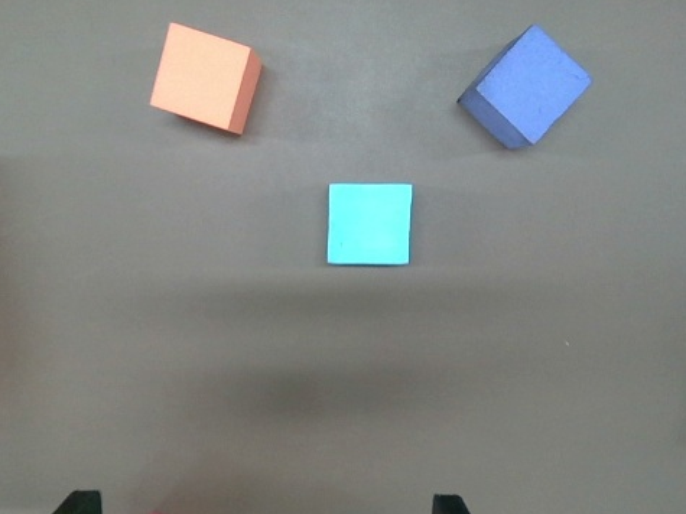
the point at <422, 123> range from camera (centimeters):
47
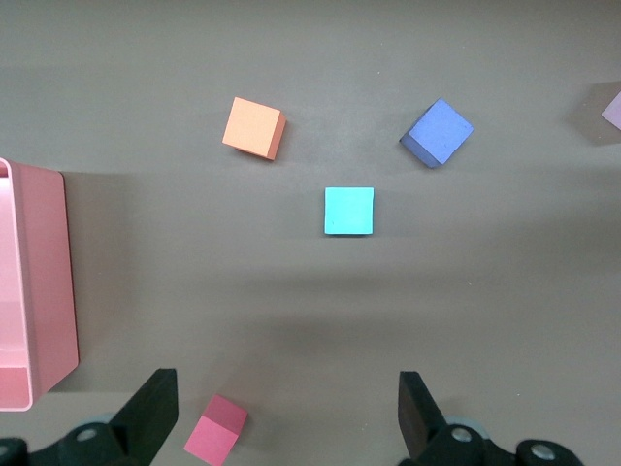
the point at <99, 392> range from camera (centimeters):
58
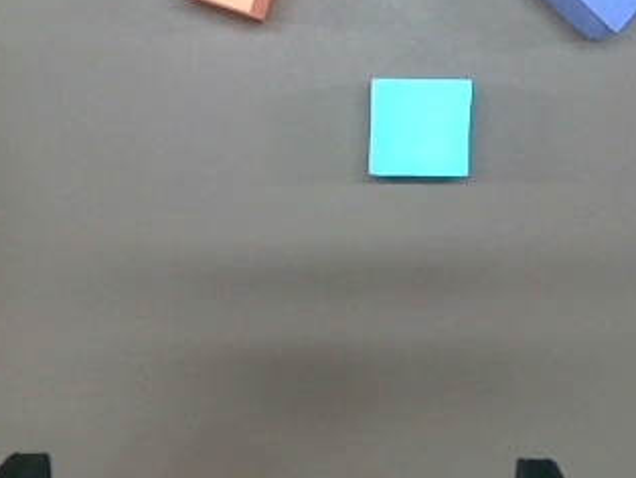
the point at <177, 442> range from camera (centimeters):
58
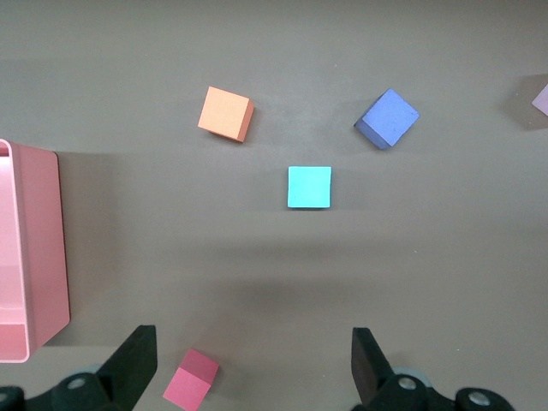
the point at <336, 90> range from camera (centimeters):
52
